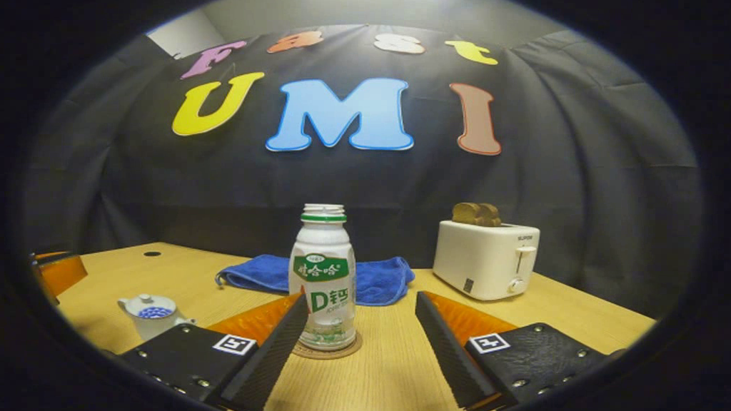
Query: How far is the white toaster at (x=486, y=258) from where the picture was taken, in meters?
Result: 0.307 m
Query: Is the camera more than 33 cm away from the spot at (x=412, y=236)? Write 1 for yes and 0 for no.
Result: 1
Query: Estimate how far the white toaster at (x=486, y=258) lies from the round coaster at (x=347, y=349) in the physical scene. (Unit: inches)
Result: 10.5 in
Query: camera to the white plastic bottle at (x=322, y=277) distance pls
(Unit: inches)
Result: 6.7 in
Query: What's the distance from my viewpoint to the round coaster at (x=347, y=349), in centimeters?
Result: 18.0 cm
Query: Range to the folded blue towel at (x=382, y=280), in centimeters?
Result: 38.0 cm
